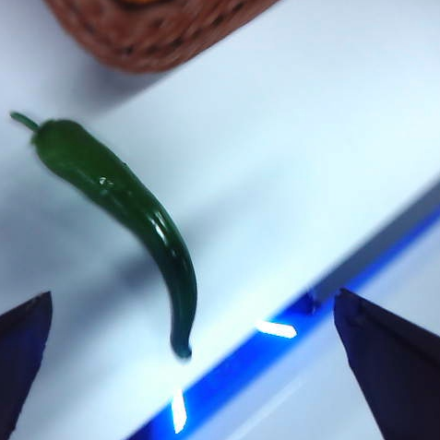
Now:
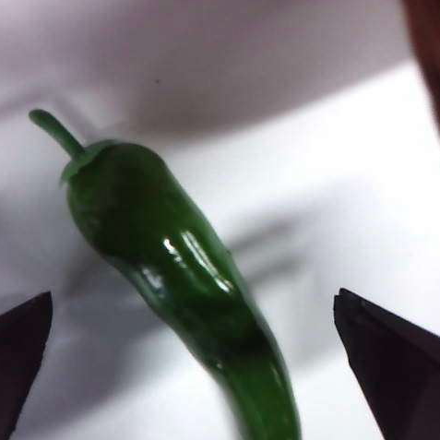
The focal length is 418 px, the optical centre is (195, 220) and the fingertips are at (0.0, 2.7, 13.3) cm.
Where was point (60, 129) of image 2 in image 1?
[26, 119]
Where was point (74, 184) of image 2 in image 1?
[37, 143]
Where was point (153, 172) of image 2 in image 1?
[76, 131]
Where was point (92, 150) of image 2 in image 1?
[42, 124]
